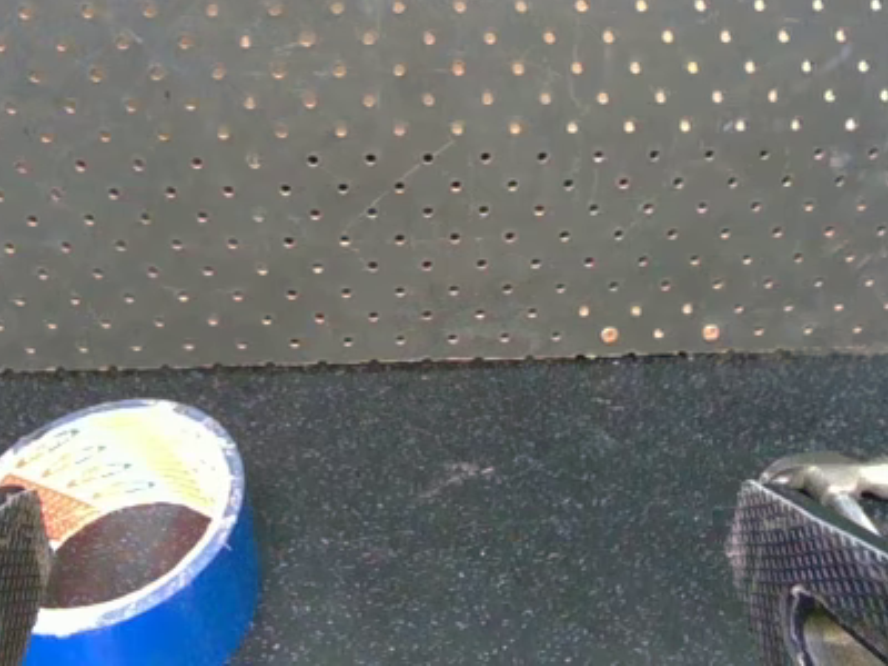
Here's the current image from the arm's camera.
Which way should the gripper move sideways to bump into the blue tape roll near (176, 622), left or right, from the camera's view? Left.
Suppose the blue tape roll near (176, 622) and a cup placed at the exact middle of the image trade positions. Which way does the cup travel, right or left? Left.
